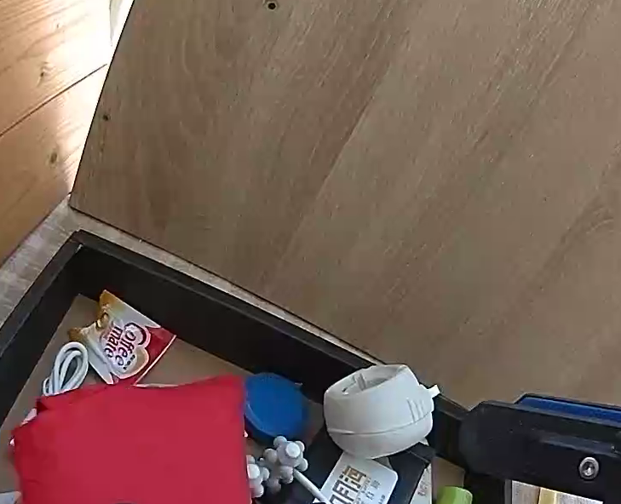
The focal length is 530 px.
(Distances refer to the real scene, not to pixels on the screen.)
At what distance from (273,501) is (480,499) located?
0.584ft

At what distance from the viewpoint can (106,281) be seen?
329mm

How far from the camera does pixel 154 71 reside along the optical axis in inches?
13.44

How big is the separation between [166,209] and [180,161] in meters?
0.04

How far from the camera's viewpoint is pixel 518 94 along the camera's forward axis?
321mm

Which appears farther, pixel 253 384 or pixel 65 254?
pixel 253 384

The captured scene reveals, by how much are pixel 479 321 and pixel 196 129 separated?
253mm

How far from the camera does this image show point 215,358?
35.1 centimetres

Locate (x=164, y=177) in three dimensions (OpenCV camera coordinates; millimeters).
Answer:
(-104, -58, 375)

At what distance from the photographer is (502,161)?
13.48 inches

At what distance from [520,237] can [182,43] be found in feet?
0.88

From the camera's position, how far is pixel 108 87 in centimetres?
34.8

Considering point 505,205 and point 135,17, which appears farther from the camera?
point 505,205

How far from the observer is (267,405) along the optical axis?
0.32m

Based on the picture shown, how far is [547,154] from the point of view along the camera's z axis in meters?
0.33

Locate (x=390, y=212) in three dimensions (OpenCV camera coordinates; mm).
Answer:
(56, -29, 369)

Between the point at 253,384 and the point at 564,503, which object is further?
the point at 564,503
